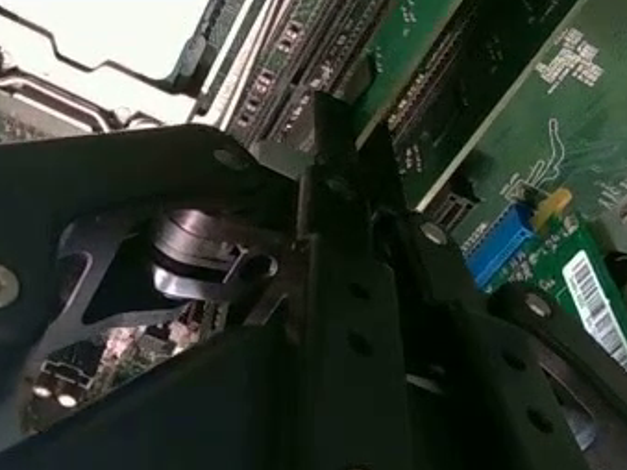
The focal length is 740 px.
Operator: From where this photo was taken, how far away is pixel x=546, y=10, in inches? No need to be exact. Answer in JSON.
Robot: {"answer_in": 5}
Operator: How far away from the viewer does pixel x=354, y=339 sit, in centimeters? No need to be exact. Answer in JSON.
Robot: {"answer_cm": 9}
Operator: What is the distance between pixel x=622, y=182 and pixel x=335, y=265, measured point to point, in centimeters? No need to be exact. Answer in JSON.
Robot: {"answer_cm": 11}
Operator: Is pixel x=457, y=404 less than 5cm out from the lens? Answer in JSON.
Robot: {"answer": false}
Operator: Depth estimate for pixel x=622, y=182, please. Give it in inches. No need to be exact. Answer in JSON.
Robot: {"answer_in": 7}
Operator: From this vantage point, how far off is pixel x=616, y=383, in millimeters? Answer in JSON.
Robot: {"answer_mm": 114}
